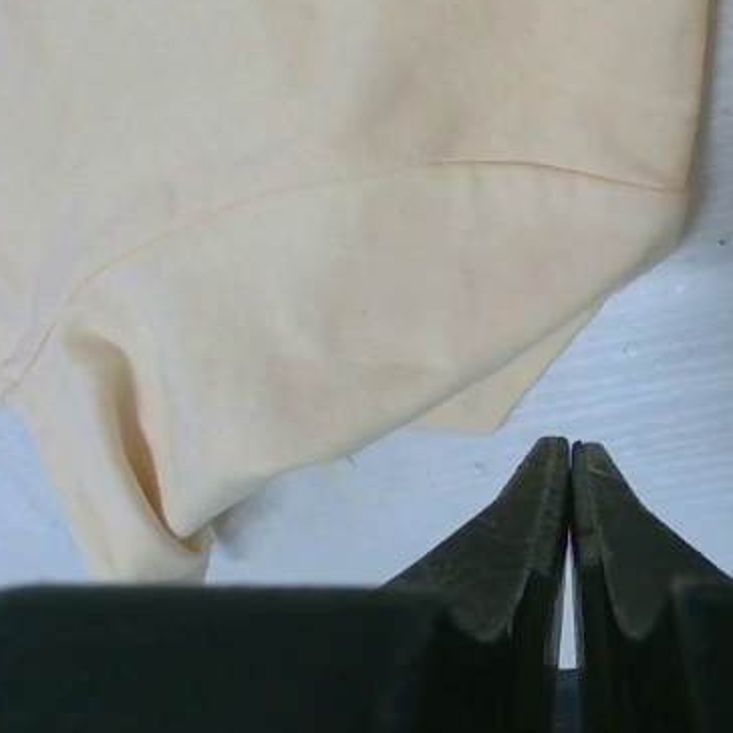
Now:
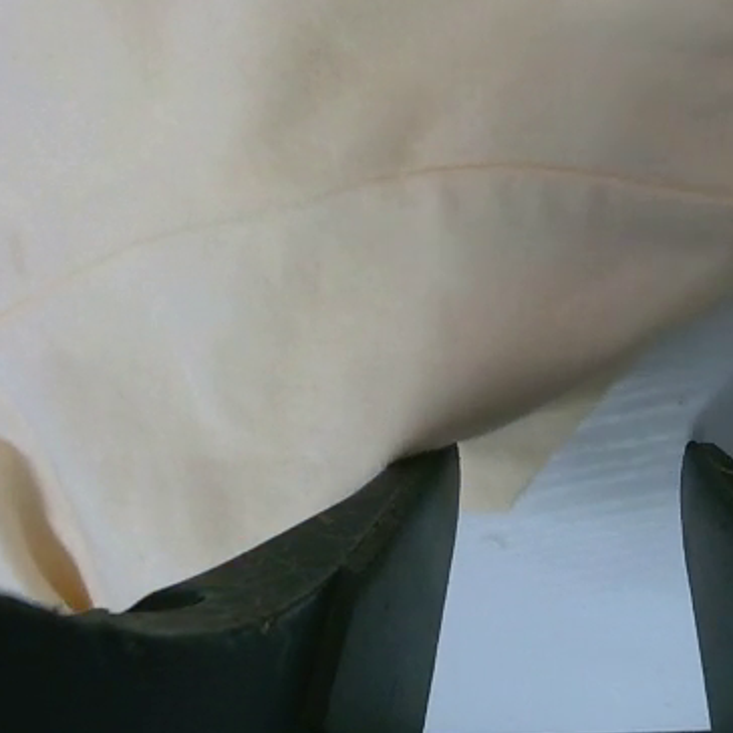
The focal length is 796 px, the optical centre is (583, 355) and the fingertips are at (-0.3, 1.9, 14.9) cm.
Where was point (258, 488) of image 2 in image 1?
[313, 381]
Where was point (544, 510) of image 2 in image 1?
[516, 441]
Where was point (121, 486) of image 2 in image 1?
[213, 373]
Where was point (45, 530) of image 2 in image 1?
[135, 423]
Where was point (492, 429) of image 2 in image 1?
[492, 367]
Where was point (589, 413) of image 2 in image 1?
[558, 357]
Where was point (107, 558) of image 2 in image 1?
[189, 432]
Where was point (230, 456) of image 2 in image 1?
[294, 355]
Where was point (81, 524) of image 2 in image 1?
[172, 407]
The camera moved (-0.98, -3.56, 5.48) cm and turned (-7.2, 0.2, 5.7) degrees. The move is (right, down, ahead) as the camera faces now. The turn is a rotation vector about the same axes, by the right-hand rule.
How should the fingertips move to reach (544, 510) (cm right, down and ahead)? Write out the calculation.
In image 1: (516, 441)
Lens distortion: small
Without the rotation = (516, 441) rotated by (7.2, -0.2, -5.7) degrees = (517, 347)
Disparity in y = 347 − 510 = -163 px
Pixels from centre = 347 − 355 = -8 px
Depth = (focal length × move down − pixels from centre × move ahead) ÷ disparity = (796 × (-3.56) − (-8) × 5.48) ÷ (-163) = (-2833.76 − (-43.84)) ÷ (-163) = -2789.92 ÷ (-163) = 17.1 cm
Right of the camera = (x − centre x) × depth ÷ focal length = (544 − 583) × 17.1 ÷ 796 = -0.8 cm
Down from the camera = (y − centre y) × depth ÷ focal length = (510 − 355) × 17.1 ÷ 796 = 3.3 cm
Offset = (right, down, depth) − fingertips = (-0.8, 3.3, 17.1) − (-0.3, 1.9, 14.9) = (-0.5, 1.4, 2.2) cm
Is that point where the fingertips would close? no
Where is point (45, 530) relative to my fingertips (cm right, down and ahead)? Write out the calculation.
In image 1: (135, 423)
Lens distortion: small
Without the rotation = (135, 423) rotated by (7.2, -0.2, -5.7) degrees = (138, 367)
Disparity in y = 367 − 530 = -163 px
Pixels from centre = 367 − 355 = 12 px
Depth = (focal length × move down − pixels from centre × move ahead) ÷ disparity = (796 × (-3.56) − 12 × 5.48) ÷ (-163) = (-2833.76 − 65.76) ÷ (-163) = -2899.52 ÷ (-163) = 17.8 cm
Right of the camera ≈ -12.2 cm
Down from the camera ≈ 4.0 cm
Offset = (right, down, depth) − fingertips = (-12.2, 4.0, 17.8) − (-0.3, 1.9, 14.9) = (-11.9, 2.1, 2.9) cm
Is that point where the fingertips would close? no
